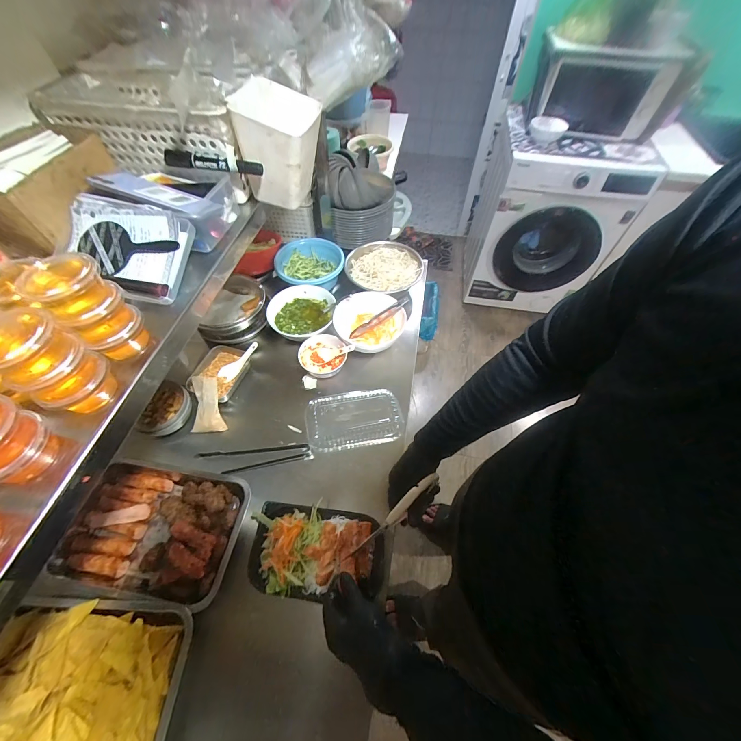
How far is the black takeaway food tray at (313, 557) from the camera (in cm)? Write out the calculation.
Opposite edges: (249, 554), (390, 554)
True size ≈ 23.9 cm
Size in the image = 390 − 249 = 141 px
Focal length ≈ 320 px
Depth = focal length × true size ÷ size in the image = 320 × 23.9 ÷ 141 = 54.2 cm
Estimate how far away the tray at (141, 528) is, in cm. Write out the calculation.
Opposite edges: (34, 590), (249, 487)
True size ≈ 42.6 cm
Size in the image = √((249 − 34)² + (590 − 487)²) = 238 px
Depth = focal length × true size ÷ size in the image = 320 × 42.6 ÷ 238 = 57.3 cm
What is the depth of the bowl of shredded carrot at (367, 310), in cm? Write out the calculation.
Opposite edges: (332, 322), (407, 322)
True size ≈ 18.8 cm
Size in the image = 407 − 332 = 75 px
Depth = focal length × true size ÷ size in the image = 320 × 18.8 ÷ 75 = 80.2 cm
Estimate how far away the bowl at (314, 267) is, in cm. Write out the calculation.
Opposite edges: (274, 263), (344, 263)
True size ≈ 20.6 cm
Size in the image = 344 − 274 = 70 px
Depth = focal length × true size ÷ size in the image = 320 × 20.6 ÷ 70 = 94.2 cm
